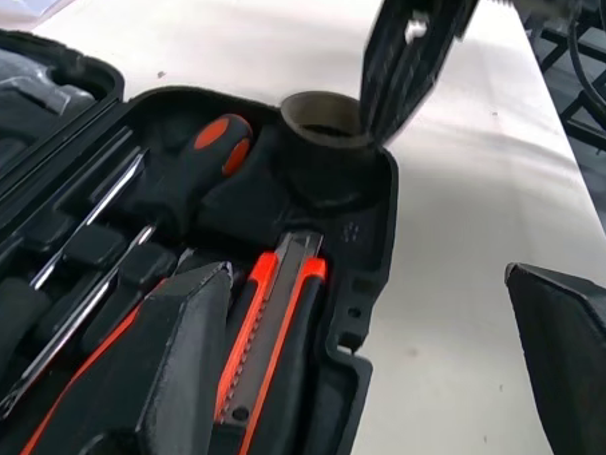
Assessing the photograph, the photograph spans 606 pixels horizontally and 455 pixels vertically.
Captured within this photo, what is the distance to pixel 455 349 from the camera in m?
0.214

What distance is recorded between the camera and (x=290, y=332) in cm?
18.1

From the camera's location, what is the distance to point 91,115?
0.259 m

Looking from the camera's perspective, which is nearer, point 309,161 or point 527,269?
point 527,269

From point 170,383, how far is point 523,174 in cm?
30.5

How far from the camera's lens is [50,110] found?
26.5cm

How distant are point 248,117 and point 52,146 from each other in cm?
9.5

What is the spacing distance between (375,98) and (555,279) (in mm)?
158

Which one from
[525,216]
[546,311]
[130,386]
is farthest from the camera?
[525,216]

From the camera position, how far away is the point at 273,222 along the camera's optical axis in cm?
22.7

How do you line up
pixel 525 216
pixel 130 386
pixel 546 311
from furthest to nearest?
1. pixel 525 216
2. pixel 546 311
3. pixel 130 386

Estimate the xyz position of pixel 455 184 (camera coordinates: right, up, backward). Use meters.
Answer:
(0.090, 0.025, -0.307)

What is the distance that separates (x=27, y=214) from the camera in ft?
0.678

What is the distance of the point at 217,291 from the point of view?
9.7 cm

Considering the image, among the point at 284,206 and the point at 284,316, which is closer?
the point at 284,316

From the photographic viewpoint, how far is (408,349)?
0.213 meters

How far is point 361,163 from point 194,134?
89mm

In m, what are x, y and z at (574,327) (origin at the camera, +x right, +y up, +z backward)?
(0.041, -0.015, -0.076)

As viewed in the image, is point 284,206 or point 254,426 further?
point 284,206

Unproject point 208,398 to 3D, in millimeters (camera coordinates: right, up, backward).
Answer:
(-15, -28, -85)

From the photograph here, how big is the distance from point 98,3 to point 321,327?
0.356 m

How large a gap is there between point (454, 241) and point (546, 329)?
186 millimetres

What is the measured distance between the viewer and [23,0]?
39.9 cm
